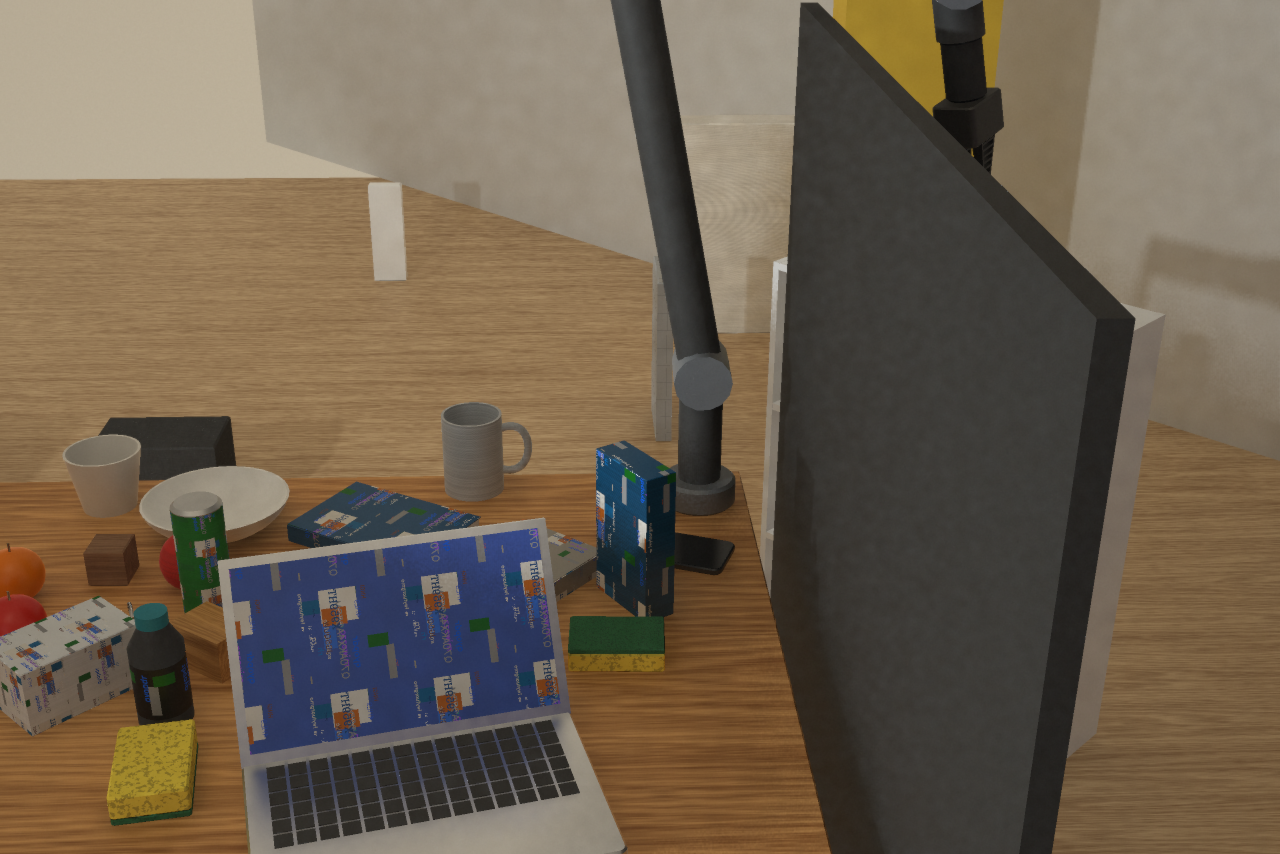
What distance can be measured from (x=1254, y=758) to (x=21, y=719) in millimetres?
2063

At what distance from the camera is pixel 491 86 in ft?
17.594

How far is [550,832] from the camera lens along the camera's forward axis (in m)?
1.250

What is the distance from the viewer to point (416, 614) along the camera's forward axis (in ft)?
4.525

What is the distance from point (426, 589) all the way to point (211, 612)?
26.5cm

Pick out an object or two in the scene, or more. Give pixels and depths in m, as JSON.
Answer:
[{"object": "bottle", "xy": [159, 668], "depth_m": 1.363}, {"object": "mug", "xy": [477, 451], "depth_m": 1.797}]

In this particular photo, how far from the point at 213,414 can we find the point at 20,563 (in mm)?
2352

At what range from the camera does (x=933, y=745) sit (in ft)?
3.596

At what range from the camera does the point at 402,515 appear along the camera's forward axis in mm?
1743

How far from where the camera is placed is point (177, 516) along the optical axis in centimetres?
151.3

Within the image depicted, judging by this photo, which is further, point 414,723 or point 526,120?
point 526,120

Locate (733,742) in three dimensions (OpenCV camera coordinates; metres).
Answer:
(0.088, 0.297, 1.384)

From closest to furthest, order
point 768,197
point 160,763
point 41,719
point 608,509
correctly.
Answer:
point 160,763 < point 41,719 < point 608,509 < point 768,197

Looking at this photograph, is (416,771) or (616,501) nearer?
(416,771)

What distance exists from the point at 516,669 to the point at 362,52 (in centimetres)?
488.1

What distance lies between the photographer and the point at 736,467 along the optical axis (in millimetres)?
3609

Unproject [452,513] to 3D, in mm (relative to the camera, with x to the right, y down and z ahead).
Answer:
(-223, 103, 1748)

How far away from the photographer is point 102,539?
1642 mm
